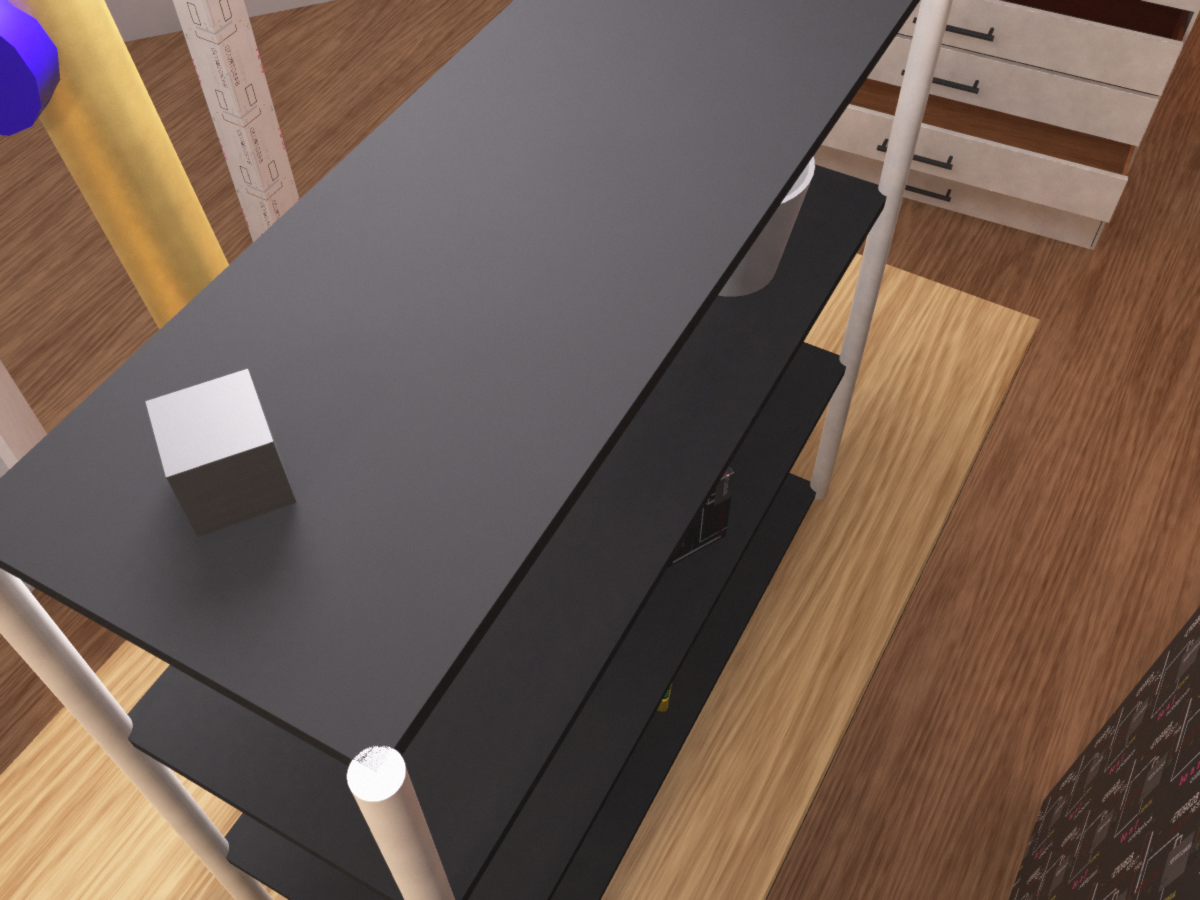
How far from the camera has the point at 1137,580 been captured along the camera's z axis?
6.581ft

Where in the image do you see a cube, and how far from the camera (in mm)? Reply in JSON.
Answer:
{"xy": [219, 453], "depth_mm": 357}

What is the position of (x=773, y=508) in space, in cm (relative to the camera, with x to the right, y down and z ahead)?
(14.7, 5.0, 96.9)

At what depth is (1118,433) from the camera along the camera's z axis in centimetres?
220.7

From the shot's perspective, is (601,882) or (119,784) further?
(119,784)

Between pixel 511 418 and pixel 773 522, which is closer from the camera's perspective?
pixel 511 418

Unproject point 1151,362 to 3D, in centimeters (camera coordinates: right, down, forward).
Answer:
(111.9, -17.8, 231.8)

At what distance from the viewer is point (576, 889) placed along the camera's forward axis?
0.779 metres

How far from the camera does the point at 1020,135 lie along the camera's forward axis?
239.0 cm

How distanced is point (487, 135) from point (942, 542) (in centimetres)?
171.6

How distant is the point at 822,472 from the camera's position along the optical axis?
0.956m

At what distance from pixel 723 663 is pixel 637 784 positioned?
11.8cm

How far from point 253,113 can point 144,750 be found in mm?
1797

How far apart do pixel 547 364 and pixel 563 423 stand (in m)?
0.029

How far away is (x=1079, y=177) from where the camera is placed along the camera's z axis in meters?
2.180

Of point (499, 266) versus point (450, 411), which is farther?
point (499, 266)

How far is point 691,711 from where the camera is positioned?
2.812ft

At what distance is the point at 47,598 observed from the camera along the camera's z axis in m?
2.008
